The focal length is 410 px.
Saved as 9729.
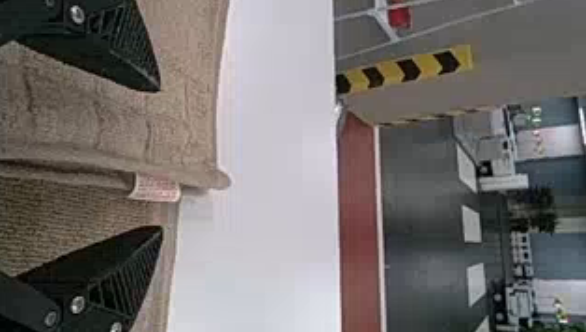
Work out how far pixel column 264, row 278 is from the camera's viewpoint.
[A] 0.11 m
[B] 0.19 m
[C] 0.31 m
[C] 0.31 m
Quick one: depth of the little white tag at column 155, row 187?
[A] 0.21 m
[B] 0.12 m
[A] 0.21 m
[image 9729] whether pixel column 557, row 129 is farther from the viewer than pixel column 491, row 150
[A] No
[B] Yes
[B] Yes
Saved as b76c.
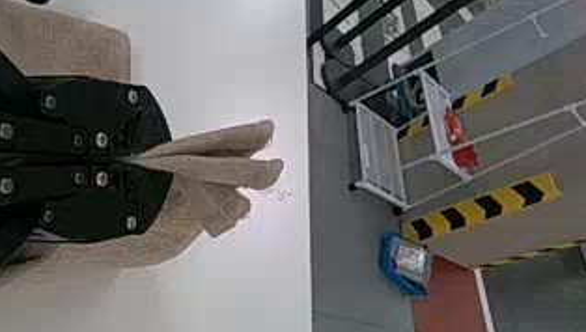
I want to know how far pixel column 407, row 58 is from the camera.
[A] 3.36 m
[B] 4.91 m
[A] 3.36 m
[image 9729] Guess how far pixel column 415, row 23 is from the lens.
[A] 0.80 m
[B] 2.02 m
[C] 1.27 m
[B] 2.02 m
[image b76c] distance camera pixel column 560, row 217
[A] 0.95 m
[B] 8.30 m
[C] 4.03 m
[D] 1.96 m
[D] 1.96 m
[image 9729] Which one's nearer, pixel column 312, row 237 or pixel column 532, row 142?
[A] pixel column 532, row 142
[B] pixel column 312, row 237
[B] pixel column 312, row 237
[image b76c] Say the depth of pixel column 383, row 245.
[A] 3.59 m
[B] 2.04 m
[B] 2.04 m
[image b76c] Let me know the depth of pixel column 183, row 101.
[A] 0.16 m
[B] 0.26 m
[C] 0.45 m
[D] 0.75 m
[C] 0.45 m
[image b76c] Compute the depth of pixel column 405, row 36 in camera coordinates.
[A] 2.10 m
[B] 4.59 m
[A] 2.10 m
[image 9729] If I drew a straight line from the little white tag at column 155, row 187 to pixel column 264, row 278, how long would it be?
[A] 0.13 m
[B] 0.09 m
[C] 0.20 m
[A] 0.13 m
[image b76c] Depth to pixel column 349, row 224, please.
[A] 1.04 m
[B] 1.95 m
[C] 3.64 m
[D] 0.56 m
[B] 1.95 m
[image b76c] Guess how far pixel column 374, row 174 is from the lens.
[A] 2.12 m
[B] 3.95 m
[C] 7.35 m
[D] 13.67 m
[A] 2.12 m
